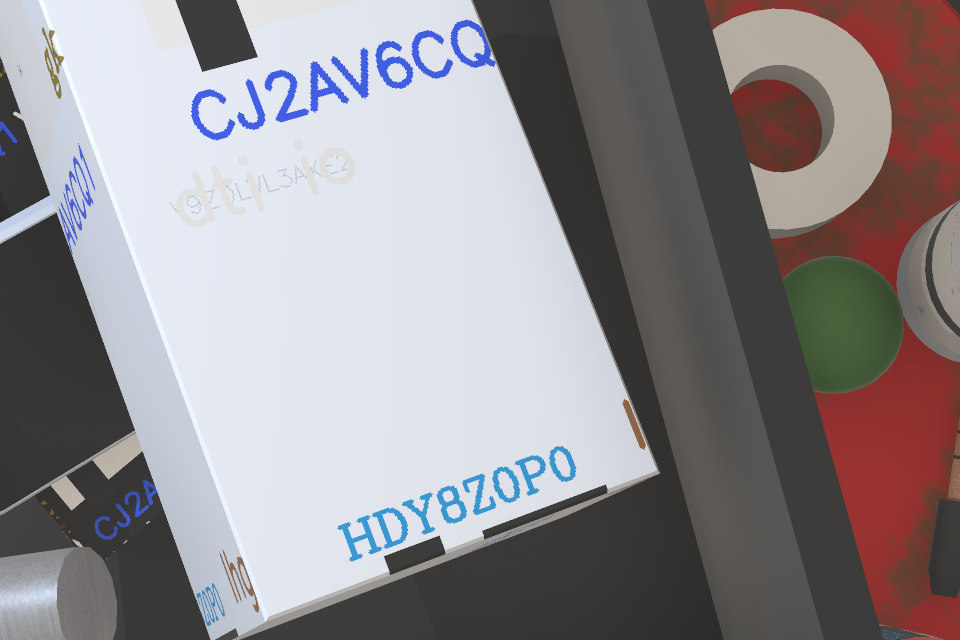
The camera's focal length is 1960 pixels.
> The ball seen at column 844, row 322 is it farther from camera than the surface at column 746, row 187? Return JSON.
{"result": true}
> How far back from the lens is the surface at column 36, row 269 (meters)? Return JSON.
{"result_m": 0.488}
> I'd like to know which is nearer the camera: the surface at column 628, row 331 or the surface at column 531, row 501. Return JSON.
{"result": "surface at column 531, row 501"}
> Do you think the surface at column 447, row 279 or the surface at column 693, row 397 is closer to the camera? Return JSON.
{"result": "surface at column 447, row 279"}
> Estimate the camera's range to the surface at column 141, row 467. Measure in meters. Return JSON.
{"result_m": 0.532}
